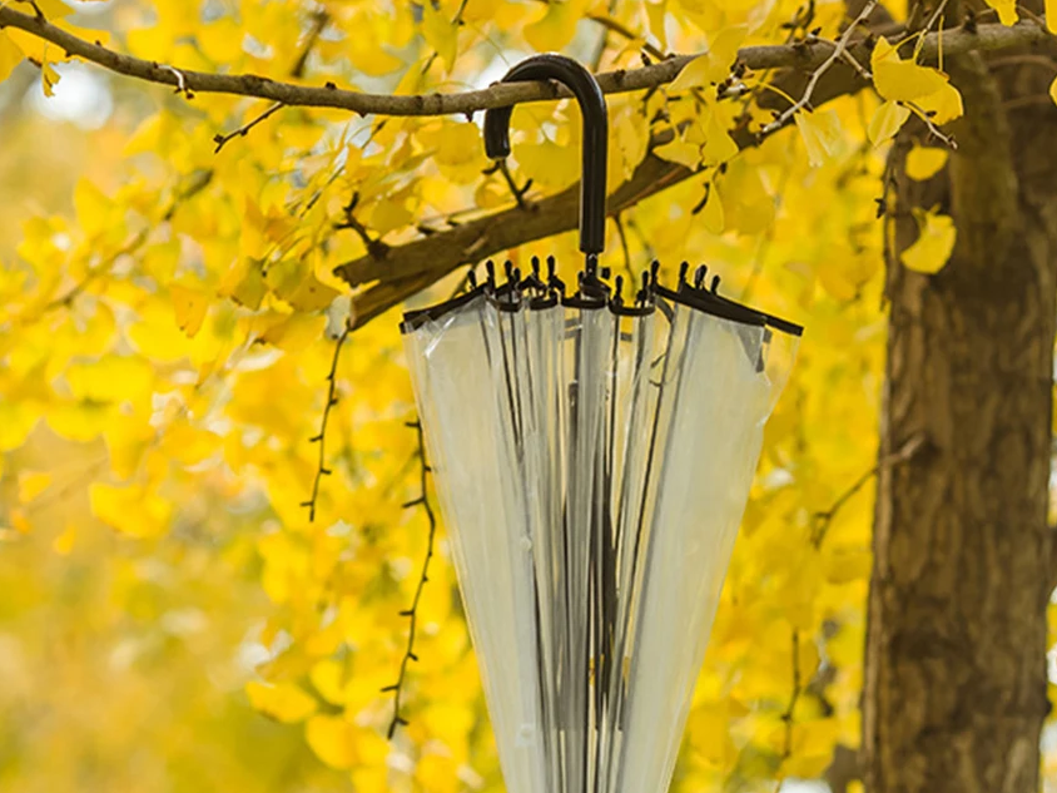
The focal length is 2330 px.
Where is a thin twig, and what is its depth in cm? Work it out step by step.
Position in the image: (417, 594)
Endpoints: (392, 737), (420, 420)
Span in the image = √((420 − 392)² + (737 − 420)²) = 318 px
True span ≈ 27.0 cm
Depth = focal length × true span ÷ span in the image = 2330 × 27.0 ÷ 318 = 197.8 cm
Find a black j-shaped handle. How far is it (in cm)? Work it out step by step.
Position in the image: (591, 137)
Endpoints: (532, 57), (604, 247)
Span in the image = √((604 − 532)² + (247 − 57)²) = 203 px
True span ≈ 14.0 cm
Depth = focal length × true span ÷ span in the image = 2330 × 14.0 ÷ 203 = 160.7 cm
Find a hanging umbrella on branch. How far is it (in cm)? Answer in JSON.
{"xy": [591, 550], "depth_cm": 158.3}
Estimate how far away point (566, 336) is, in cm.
156.8
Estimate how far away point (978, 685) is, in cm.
214.2
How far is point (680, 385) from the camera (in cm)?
159.2
